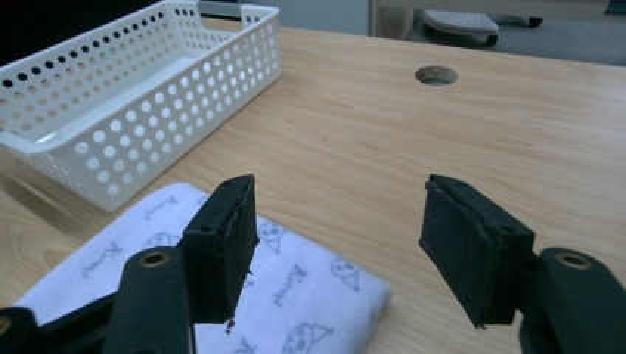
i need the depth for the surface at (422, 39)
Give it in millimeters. around 1698mm
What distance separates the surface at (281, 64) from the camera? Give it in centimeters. around 45.4cm
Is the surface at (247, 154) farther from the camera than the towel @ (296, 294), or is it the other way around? the surface at (247, 154)
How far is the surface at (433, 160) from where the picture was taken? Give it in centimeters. around 28.4cm
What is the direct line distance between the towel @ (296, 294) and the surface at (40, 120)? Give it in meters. around 0.385m
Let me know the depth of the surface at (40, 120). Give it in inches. around 14.7in
